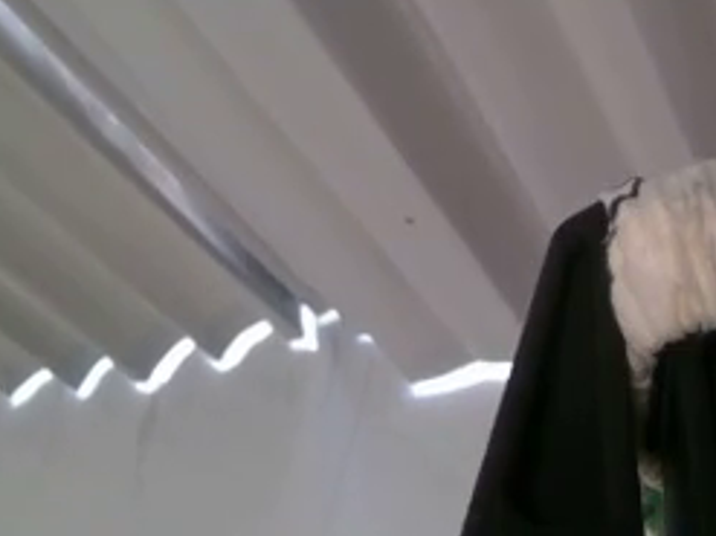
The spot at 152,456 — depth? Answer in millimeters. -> The camera is 1821mm from the spot at 152,456.
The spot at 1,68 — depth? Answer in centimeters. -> That's 138.5cm.
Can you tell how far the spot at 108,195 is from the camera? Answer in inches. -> Maybe 62.0in.
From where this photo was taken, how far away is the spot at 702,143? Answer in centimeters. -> That's 115.1cm.
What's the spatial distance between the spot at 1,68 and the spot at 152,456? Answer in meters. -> Looks like 0.760m.
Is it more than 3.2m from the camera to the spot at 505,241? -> nope
